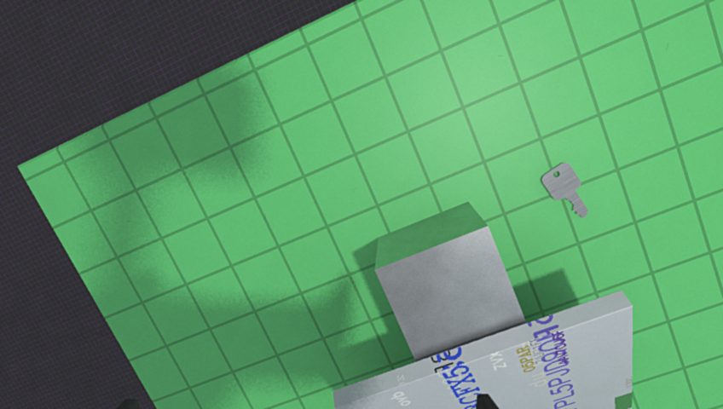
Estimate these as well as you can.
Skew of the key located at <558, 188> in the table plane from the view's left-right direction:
54 degrees
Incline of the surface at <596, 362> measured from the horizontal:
30 degrees
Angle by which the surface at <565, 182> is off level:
0 degrees
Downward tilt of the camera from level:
77 degrees
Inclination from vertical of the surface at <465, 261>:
90 degrees
